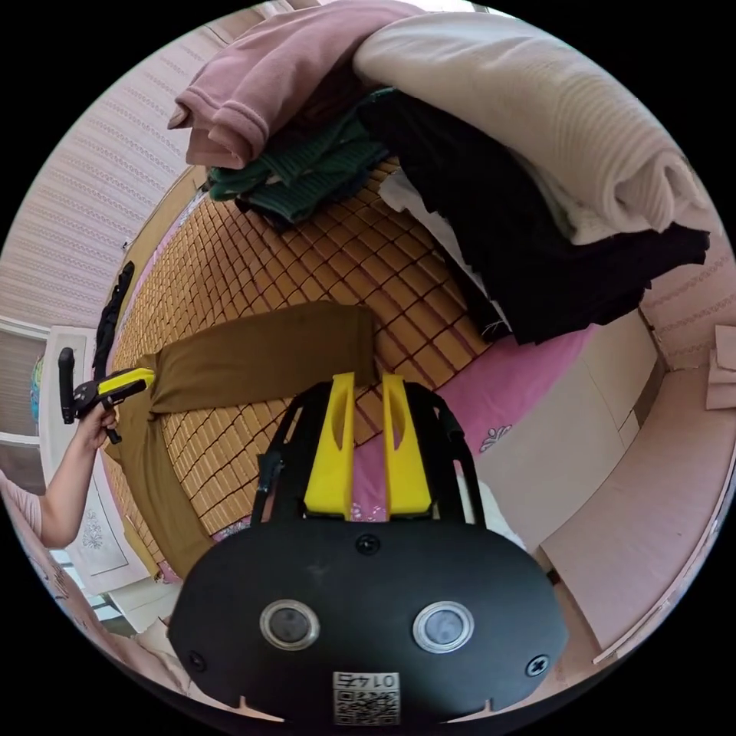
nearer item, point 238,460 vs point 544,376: point 544,376
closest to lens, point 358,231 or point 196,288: point 358,231
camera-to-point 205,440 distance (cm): 33.7
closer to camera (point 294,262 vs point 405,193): point 405,193
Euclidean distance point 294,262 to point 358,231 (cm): 11.3
